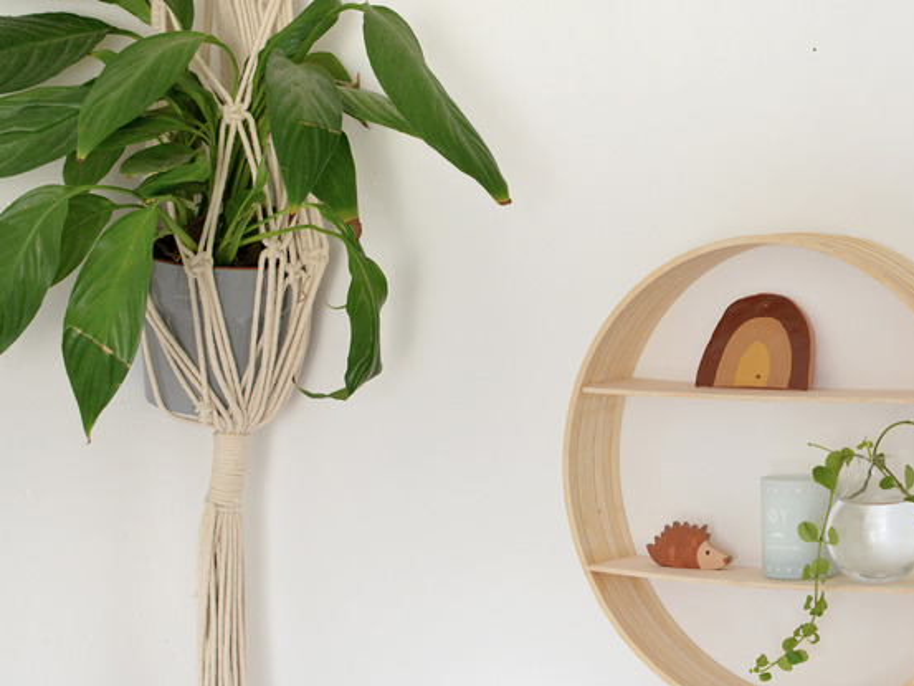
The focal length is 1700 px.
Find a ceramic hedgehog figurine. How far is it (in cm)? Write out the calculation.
Location: (686, 547)
Endpoints: (653, 541), (728, 557)
Span in the image = √((728 − 653)² + (557 − 541)²) = 77 px
Physical span ≈ 7.1 cm
Depth = focal length × physical span / span in the image = 1700 × 7.1 / 77 = 156.8 cm
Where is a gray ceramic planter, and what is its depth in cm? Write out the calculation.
Location: (184, 328)
Endpoints: (154, 404), (223, 268)
Span in the image = √((223 − 154)² + (404 − 268)²) = 153 px
Physical span ≈ 14.5 cm
Depth = focal length × physical span / span in the image = 1700 × 14.5 / 153 = 161.1 cm
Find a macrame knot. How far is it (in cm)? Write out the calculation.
Location: (228, 470)
Endpoints: (223, 508), (233, 433)
Span in the image = √((233 − 223)² + (508 − 433)²) = 76 px
Physical span ≈ 7.4 cm
Depth = focal length × physical span / span in the image = 1700 × 7.4 / 76 = 165.5 cm
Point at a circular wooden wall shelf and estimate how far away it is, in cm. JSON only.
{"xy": [609, 501], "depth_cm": 165.7}
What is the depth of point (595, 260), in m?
1.673
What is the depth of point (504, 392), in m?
1.716
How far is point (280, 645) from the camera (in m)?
1.819
